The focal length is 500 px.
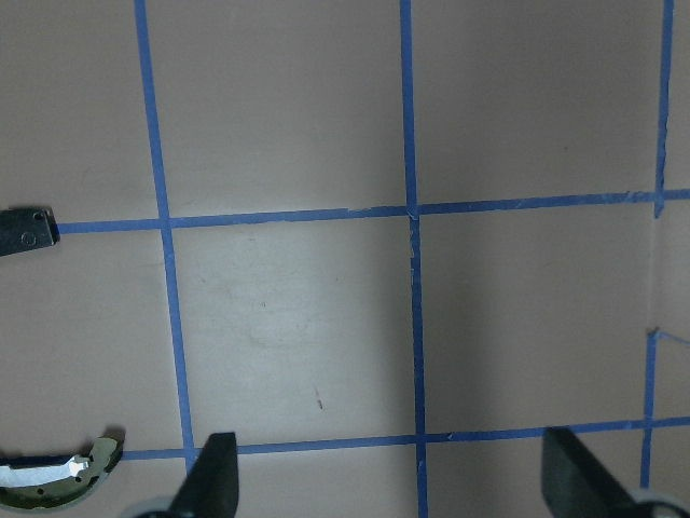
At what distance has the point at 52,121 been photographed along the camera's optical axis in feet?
1.524

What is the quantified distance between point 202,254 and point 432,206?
0.756 feet

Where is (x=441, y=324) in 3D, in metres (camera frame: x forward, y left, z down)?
(0.506, -0.093, 0.067)

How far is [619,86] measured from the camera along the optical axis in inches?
18.59

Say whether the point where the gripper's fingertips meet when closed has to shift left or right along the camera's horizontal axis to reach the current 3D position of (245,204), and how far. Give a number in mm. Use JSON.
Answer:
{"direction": "left", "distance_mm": 113}

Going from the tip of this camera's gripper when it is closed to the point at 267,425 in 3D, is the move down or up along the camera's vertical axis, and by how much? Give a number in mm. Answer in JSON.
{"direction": "down", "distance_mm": 116}

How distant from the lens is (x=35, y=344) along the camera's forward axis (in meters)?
0.500

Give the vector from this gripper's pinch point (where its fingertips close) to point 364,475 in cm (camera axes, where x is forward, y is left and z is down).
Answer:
(37.1, -0.4, 17.3)

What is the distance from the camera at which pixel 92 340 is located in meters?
0.500

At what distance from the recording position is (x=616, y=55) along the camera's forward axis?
467 millimetres

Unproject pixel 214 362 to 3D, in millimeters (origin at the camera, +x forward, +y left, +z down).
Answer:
(507, 138, 106)

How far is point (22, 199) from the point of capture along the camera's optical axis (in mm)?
476

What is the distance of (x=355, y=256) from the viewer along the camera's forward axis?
493 millimetres

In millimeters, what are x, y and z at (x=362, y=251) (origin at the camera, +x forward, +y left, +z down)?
(492, -13, -6)

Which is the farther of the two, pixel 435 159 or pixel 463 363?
pixel 463 363

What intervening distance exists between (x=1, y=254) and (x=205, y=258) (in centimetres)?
18.9

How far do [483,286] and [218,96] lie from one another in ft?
1.034

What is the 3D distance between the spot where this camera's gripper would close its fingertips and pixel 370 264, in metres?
0.338

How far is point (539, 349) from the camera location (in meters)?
0.513

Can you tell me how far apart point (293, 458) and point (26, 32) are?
0.484 m

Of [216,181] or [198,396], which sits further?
[198,396]

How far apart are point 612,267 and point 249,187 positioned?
0.369 metres

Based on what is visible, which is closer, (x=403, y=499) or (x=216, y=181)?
(x=216, y=181)

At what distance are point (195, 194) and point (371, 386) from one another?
0.855ft

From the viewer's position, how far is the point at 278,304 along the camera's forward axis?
1.637ft
